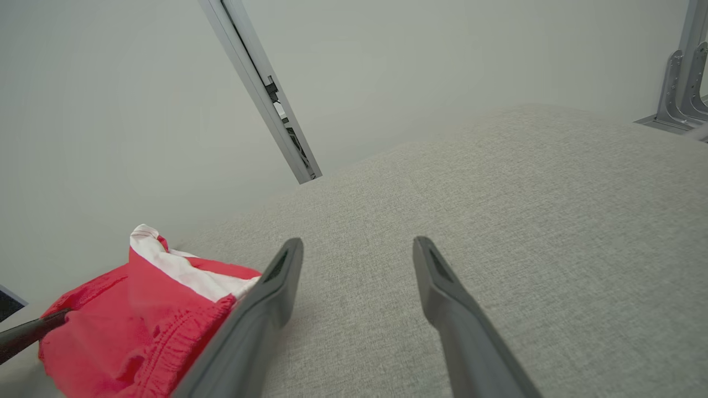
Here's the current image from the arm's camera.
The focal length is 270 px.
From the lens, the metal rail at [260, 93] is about 58.1 cm away.
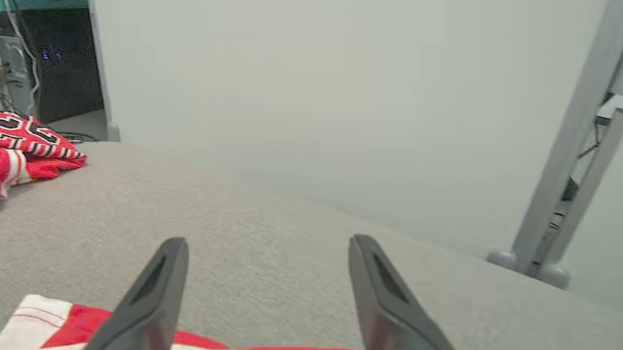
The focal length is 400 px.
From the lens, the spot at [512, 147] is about 57.0 cm away.
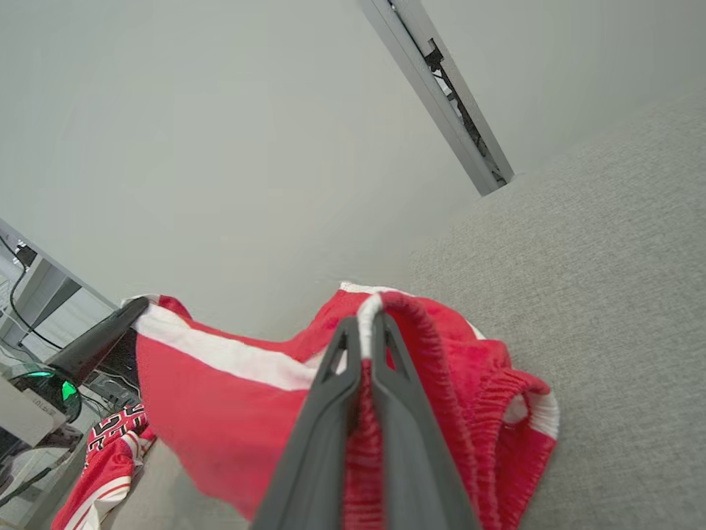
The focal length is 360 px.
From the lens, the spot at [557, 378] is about 17.2 cm away.
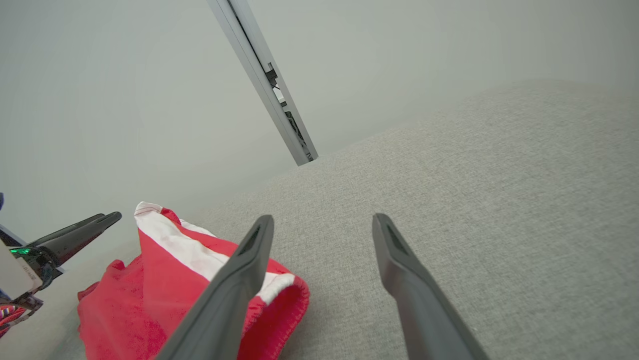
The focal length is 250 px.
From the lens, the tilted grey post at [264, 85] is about 56.7 cm away.
